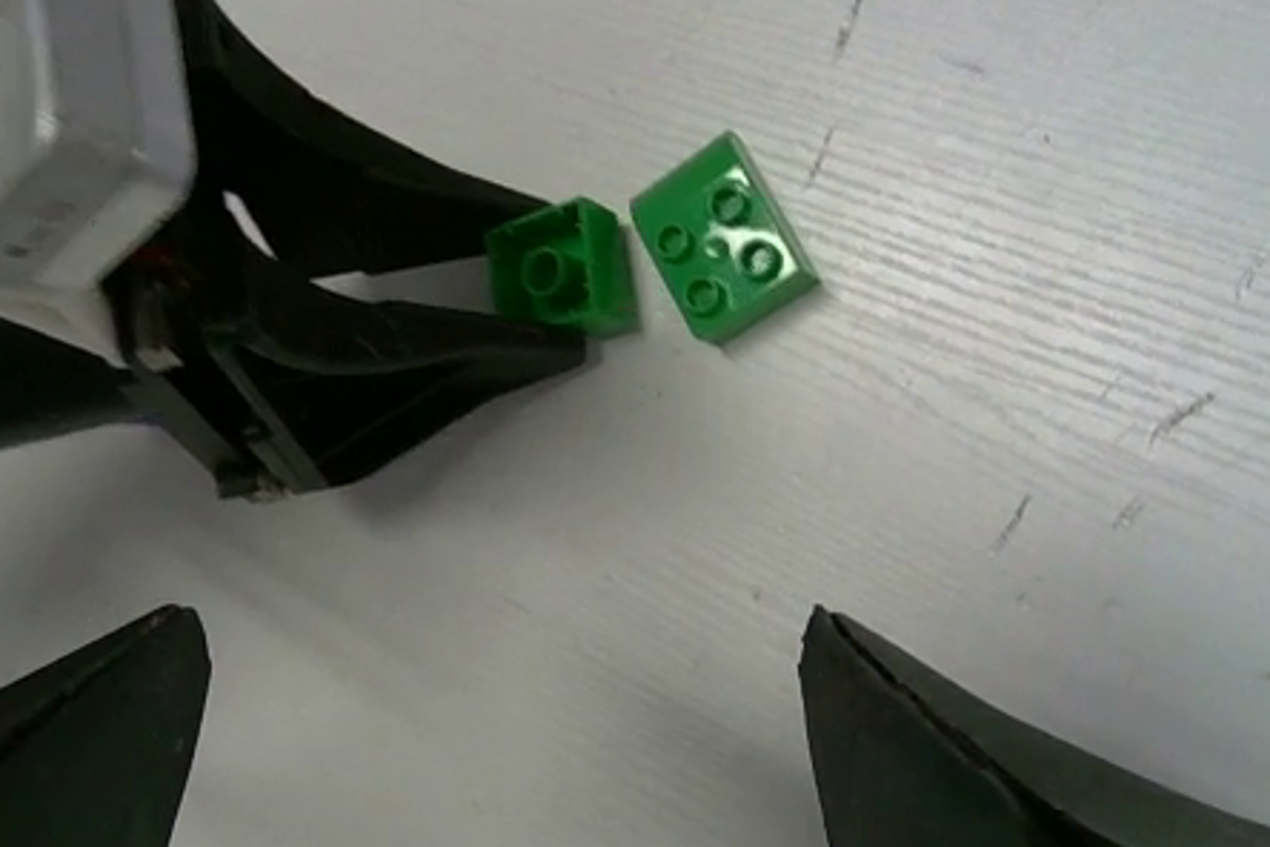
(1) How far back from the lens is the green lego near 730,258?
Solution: Roughly 10.9 inches
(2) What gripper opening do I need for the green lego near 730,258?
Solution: Roughly 1.3 inches
